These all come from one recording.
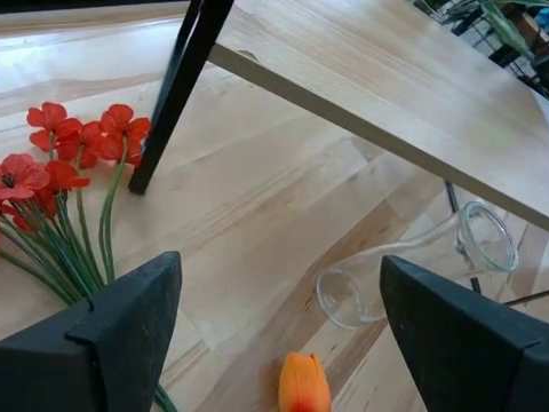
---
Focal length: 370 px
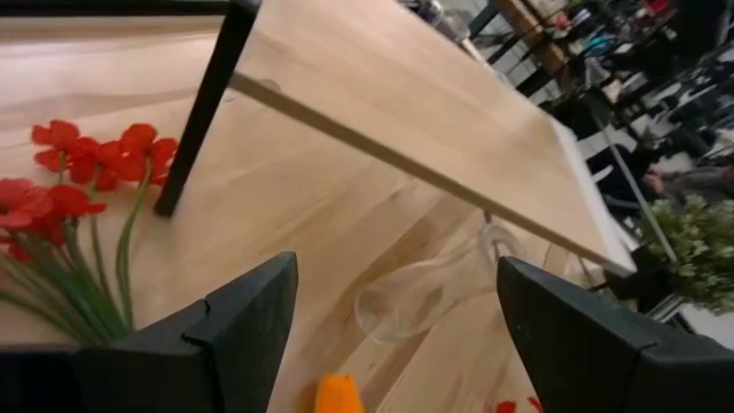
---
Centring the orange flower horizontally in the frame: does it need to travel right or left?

right

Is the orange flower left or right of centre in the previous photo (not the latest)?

left

